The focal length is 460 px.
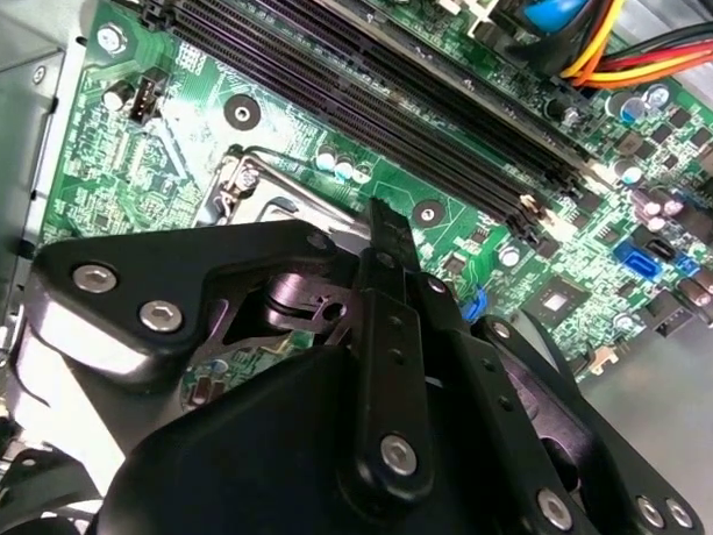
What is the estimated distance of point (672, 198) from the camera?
6.37 inches

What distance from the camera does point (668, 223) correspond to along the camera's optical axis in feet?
0.545

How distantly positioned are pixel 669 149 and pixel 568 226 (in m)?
0.045

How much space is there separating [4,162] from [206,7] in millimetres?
82

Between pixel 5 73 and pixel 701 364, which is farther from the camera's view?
pixel 701 364

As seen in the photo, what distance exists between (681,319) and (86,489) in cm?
24.4

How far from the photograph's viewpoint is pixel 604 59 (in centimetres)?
11.6

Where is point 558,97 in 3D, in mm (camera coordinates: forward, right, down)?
(130, 58, -49)

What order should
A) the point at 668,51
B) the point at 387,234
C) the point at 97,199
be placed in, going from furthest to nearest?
the point at 97,199 → the point at 387,234 → the point at 668,51

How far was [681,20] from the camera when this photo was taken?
0.479ft

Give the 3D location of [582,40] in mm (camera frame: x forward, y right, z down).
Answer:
(107, 53, -53)

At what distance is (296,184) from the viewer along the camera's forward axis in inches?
6.46

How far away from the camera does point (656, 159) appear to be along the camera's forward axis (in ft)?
0.533

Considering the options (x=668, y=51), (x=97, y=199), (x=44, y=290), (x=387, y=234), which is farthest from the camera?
(x=97, y=199)

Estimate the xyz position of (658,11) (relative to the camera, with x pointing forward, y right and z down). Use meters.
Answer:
(0.144, 0.096, -0.081)

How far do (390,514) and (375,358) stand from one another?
0.026 metres

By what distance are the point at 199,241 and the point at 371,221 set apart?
6.5 centimetres

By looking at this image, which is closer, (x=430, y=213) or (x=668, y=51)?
(x=668, y=51)

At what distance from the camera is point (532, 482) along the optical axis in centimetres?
7.1

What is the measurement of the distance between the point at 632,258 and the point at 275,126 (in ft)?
0.471

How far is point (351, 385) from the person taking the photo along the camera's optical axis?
3.09 inches

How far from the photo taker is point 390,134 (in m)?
0.150

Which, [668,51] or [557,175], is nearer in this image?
[668,51]
